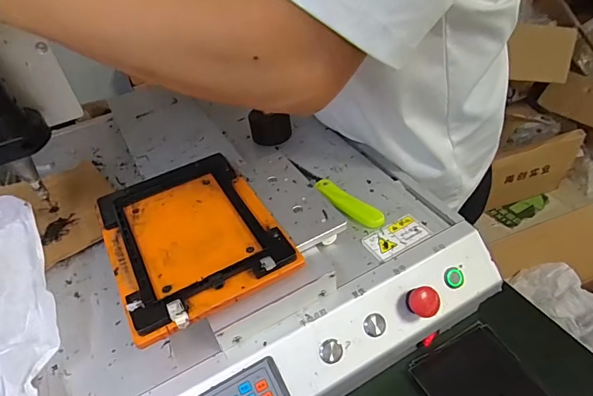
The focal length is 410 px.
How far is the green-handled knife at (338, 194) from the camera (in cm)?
48.4
